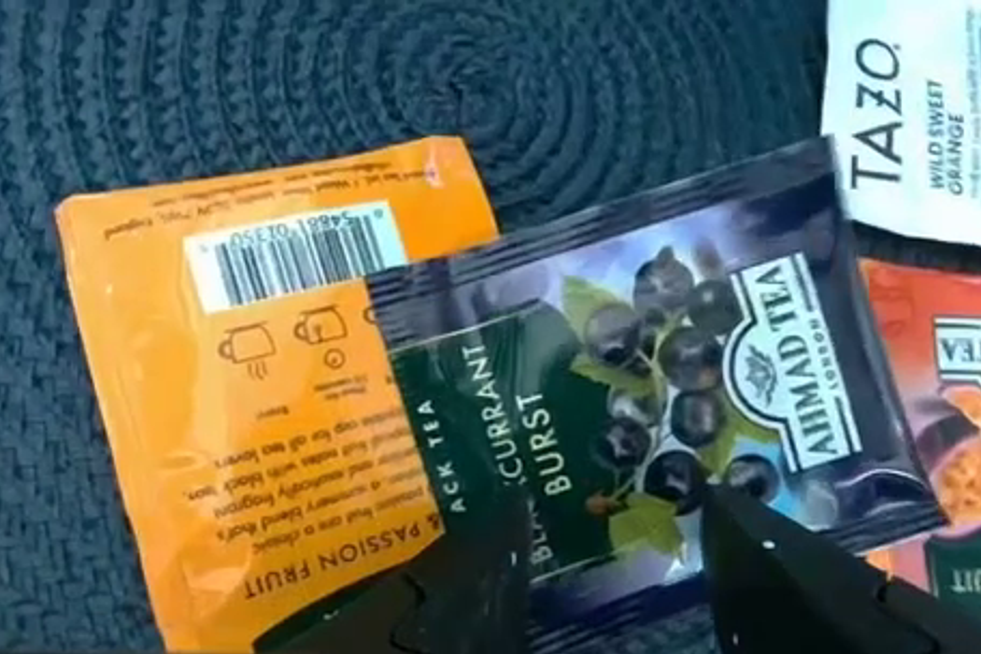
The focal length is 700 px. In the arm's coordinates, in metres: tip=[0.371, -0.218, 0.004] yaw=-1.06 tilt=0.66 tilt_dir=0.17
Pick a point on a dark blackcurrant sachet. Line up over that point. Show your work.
Dark blackcurrant sachet: at (644, 409)
Spot straight below the gripper: (579, 519)
Gap right in the picture: about 0.010 m
Gap up in the picture: about 0.018 m
Picture right, in the arm's axes = (cos(yaw), sin(yaw)) = (cos(-1.06), sin(-1.06)) = (0.489, -0.872)
Picture up, in the arm's axes = (-sin(yaw), cos(yaw)) = (0.872, 0.489)
Move = gap right * picture right + gap up * picture up = 0.010 * (0.489, -0.872) + 0.018 * (0.872, 0.489) = (0.021, 0.000) m
Goal = tip + move = (0.371, -0.218) + (0.021, 0.000) = (0.392, -0.218) m
Distance to move = sqrt(0.021^2 + 0.000^2) = 0.021 m
Lined up already (within 0.02 m)? 0.021 >= 0.02, so no
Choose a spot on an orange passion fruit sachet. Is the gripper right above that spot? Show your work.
Orange passion fruit sachet: at (278, 366)
Spot straight below the gripper: (579, 519)
Gap right in the picture: about -0.051 m
Gap up in the picture: about 0.024 m
Picture right, in the arm's axes = (cos(yaw), sin(yaw)) = (cos(-1.06), sin(-1.06)) = (0.489, -0.872)
Picture up, in the arm's axes = (-sin(yaw), cos(yaw)) = (0.872, 0.489)
Move = gap right * picture right + gap up * picture up = -0.051 * (0.489, -0.872) + 0.024 * (0.872, 0.489) = (-0.004, 0.056) m
Goal = tip + move = (0.371, -0.218) + (-0.004, 0.056) = (0.367, -0.162) m
Distance to move = sqrt((-0.004)^2 + 0.056^2) = 0.056 m
Lined up (within 0.02 m)? 0.056 >= 0.02, so no
